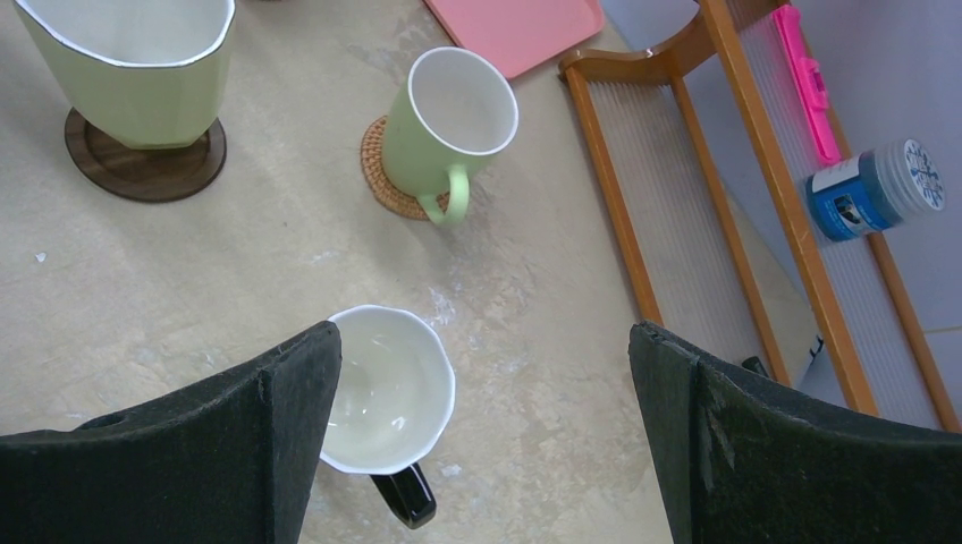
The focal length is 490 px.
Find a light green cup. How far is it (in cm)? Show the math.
Position in the image: (452, 118)
Endpoints: (406, 193), (487, 62)
Size in the image = √((487 - 406)² + (193 - 62)²) = 154 px
True size ≈ 11.3 cm
Depth = focal length · true size / size in the image = 490 · 11.3 / 154 = 36.0 cm
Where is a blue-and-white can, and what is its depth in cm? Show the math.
Position in the image: (879, 189)
Endpoints: (861, 154), (887, 228)
Size in the image = √((887 - 861)² + (228 - 154)²) = 78 px
True size ≈ 6.1 cm
Depth = focal length · true size / size in the image = 490 · 6.1 / 78 = 38.3 cm
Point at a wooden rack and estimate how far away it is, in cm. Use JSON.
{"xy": [692, 282], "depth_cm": 54.3}
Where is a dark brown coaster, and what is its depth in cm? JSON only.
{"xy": [158, 175], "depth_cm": 32.5}
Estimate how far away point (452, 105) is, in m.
0.370
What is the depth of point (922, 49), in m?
0.464
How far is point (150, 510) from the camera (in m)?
0.066
